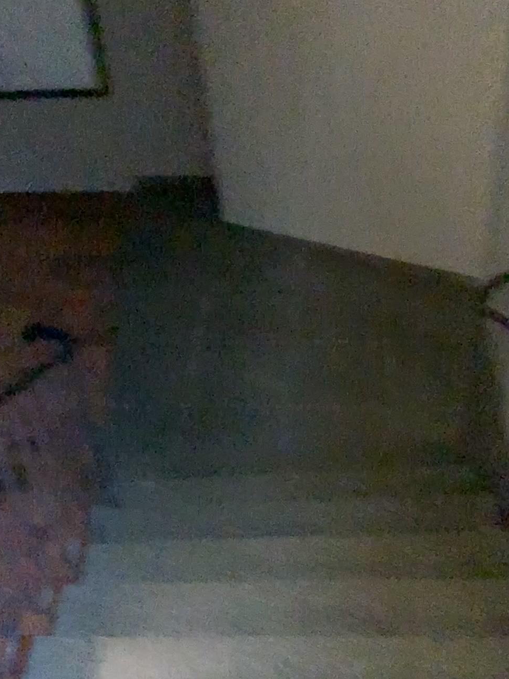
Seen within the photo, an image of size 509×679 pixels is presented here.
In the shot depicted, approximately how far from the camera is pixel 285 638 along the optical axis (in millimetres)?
2525

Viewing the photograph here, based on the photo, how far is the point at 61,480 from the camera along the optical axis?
446 centimetres

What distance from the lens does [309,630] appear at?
2565 millimetres

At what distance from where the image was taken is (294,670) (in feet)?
7.74

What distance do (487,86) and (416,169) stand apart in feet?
2.12

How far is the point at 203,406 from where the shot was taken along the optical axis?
4695 millimetres

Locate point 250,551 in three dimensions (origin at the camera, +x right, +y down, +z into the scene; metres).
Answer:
(-0.01, 0.81, 3.17)

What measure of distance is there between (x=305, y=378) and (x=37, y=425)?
161 cm

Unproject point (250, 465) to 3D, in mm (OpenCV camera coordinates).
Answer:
(-19, 624, 4145)

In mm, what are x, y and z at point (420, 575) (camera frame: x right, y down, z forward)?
(587, 837, 2922)

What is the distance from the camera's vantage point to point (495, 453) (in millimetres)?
4280

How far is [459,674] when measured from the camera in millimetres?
2313

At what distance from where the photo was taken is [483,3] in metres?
4.31

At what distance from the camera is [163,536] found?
3.37m

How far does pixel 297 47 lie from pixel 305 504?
112 inches
